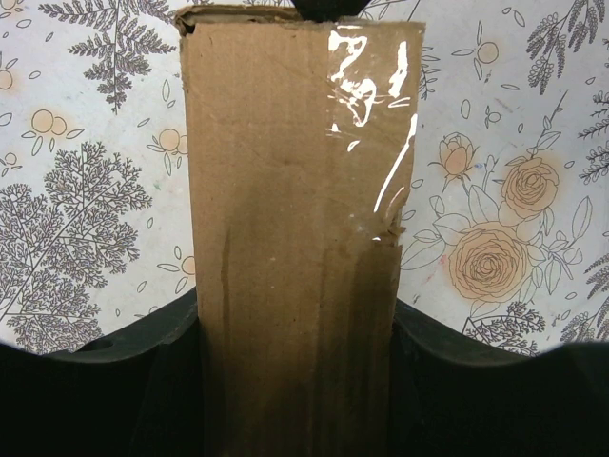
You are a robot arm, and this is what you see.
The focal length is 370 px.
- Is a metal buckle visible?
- no
- Depth estimate for the spot at pixel x=262, y=395, please. Give it in inches.
- about 3.6in
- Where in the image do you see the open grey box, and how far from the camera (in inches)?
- not found
- Depth estimate for the spot at pixel x=214, y=24, please. Give it in inches.
- about 3.0in
- The express box seen at x=285, y=238 is how far from the camera (inches)?
- about 3.3in
